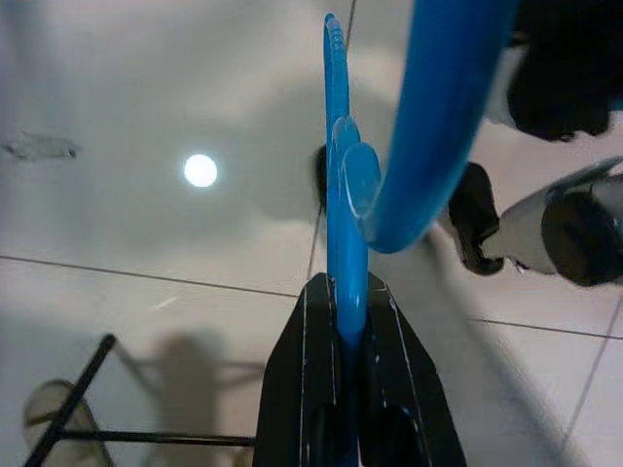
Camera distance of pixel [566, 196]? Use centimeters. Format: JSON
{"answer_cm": 34.7}
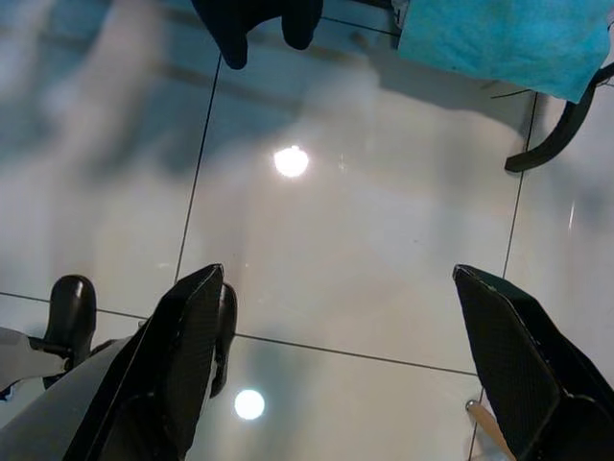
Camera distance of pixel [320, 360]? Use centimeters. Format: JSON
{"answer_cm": 67.4}
